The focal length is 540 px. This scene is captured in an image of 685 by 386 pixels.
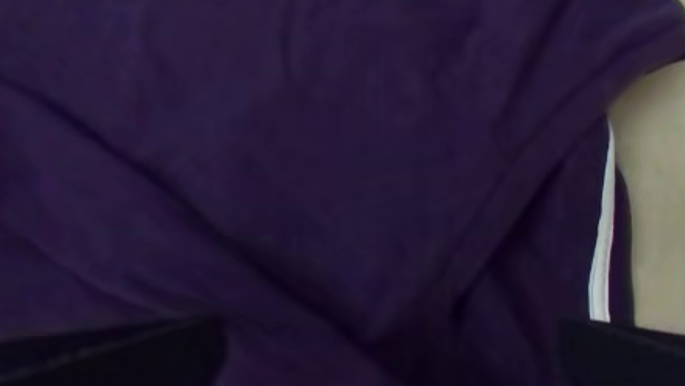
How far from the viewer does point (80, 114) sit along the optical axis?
28.1 cm

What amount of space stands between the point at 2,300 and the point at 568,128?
1.050ft

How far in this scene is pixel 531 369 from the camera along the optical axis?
7.74 inches

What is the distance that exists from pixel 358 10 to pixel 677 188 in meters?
0.17

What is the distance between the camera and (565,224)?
199 mm

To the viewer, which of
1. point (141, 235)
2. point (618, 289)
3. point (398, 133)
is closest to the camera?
point (618, 289)

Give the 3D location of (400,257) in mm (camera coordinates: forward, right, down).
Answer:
(214, 23, 26)

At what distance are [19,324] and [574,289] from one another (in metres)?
0.29

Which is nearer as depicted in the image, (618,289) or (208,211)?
(618,289)

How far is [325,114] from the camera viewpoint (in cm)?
23.8

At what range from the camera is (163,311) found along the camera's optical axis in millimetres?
240

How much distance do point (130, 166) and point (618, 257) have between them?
0.23 meters

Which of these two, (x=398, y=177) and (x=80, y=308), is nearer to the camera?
(x=398, y=177)

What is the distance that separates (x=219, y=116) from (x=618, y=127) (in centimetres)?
18.4

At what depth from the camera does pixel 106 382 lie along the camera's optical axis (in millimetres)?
66

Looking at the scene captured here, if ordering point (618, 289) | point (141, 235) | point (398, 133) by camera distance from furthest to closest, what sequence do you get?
point (141, 235) > point (398, 133) > point (618, 289)

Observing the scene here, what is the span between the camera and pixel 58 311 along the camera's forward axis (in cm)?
26.1

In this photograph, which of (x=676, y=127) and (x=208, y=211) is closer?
(x=676, y=127)

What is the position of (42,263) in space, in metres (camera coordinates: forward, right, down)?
(0.270, -0.172, 0.039)

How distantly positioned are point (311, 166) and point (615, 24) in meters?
0.14

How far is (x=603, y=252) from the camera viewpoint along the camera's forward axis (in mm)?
196

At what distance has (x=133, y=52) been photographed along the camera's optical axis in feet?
0.91

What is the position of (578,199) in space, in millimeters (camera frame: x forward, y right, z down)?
(197, 92, 2)
